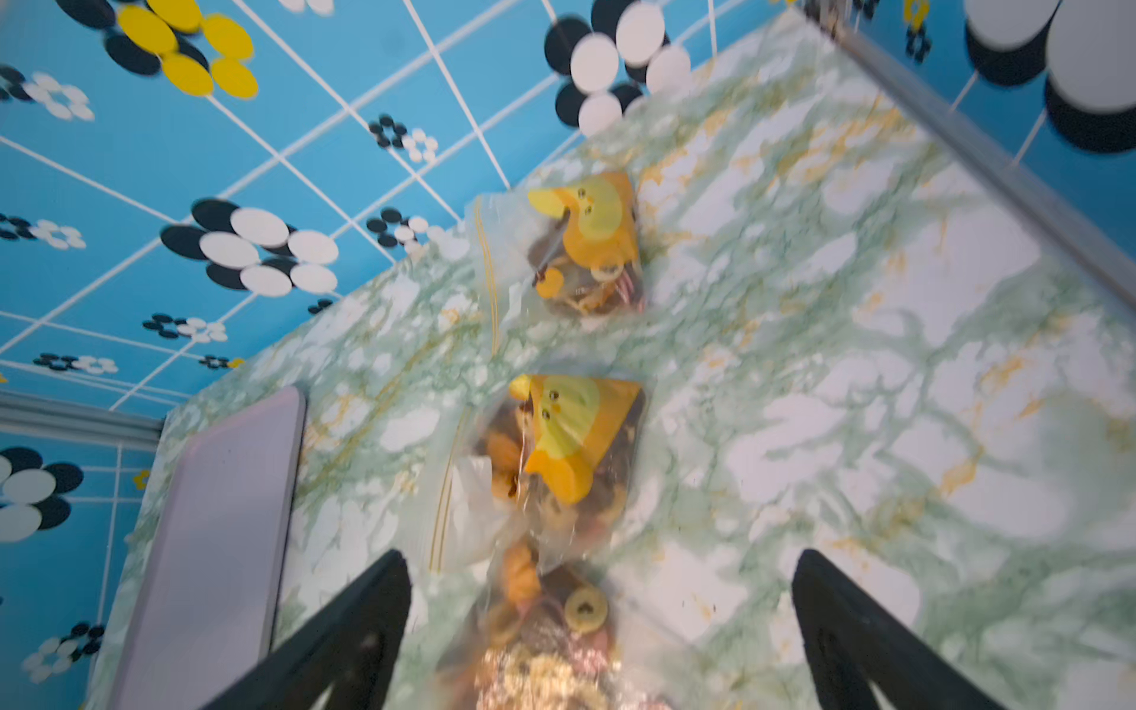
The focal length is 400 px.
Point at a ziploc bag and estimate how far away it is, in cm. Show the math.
Pixel: (554, 240)
Endpoints: (544, 189), (572, 316)
Span in pixels = √((572 − 544)² + (316 − 189)²) = 130 px
Physical span ≈ 12.4 cm
Depth = focal length × physical span ÷ span in pixels = 400 × 12.4 ÷ 130 = 38.2 cm
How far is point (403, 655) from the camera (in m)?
0.335
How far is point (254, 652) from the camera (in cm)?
39.5
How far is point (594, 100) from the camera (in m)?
0.487
